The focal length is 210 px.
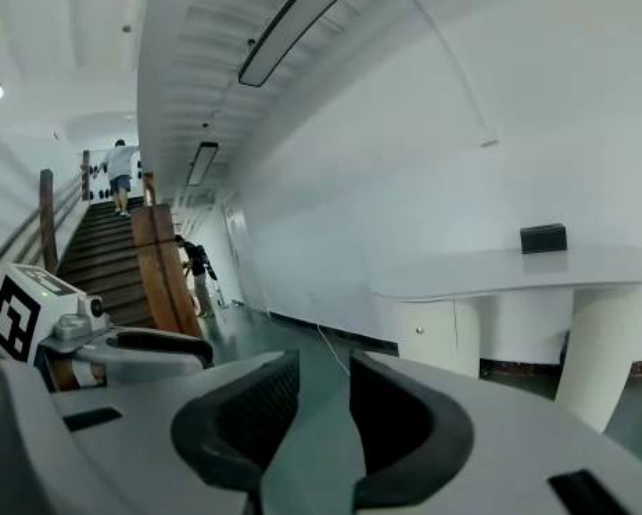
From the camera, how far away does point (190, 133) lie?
2133 mm

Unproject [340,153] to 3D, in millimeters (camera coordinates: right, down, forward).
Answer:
(156, -827, 1548)

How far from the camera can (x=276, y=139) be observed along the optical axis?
213.2cm

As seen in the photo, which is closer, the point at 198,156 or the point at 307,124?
the point at 307,124

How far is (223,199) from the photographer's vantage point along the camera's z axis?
12.328 feet

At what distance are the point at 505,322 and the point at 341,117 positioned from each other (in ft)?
5.840

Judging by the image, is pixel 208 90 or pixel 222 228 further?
pixel 222 228

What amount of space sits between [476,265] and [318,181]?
55.93 inches

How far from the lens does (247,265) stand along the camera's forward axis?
3.455 meters

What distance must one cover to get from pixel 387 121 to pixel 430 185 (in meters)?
0.524

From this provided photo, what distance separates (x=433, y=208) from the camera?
114.2 cm

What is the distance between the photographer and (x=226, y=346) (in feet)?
7.804

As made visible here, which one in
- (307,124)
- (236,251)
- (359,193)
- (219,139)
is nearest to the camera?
(359,193)

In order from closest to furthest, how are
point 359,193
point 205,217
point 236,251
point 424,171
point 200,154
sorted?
point 424,171
point 359,193
point 200,154
point 236,251
point 205,217

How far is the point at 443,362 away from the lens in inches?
29.69

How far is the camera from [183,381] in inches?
2.83

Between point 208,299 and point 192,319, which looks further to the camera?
point 208,299

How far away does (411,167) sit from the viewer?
3.864ft

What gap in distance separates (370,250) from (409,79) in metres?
1.202

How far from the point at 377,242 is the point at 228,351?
204.6 centimetres

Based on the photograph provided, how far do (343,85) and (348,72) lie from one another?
10.8 centimetres

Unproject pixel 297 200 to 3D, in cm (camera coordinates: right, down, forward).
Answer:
(-24.1, -58.1, 208.0)

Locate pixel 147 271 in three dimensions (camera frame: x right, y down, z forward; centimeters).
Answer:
(-67.8, 6.2, 68.3)
